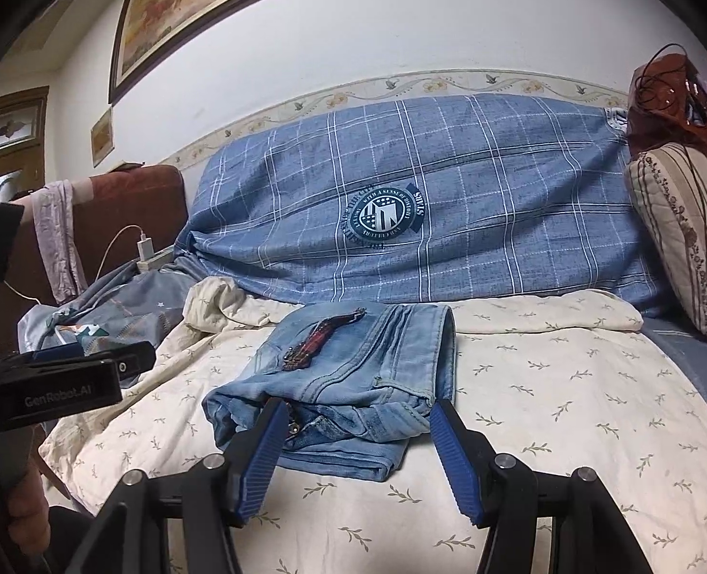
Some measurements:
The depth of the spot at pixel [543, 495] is 5.5 centimetres.
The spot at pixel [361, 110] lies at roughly 58.8 centimetres from the camera.
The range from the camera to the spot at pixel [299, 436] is 21.8 centimetres.
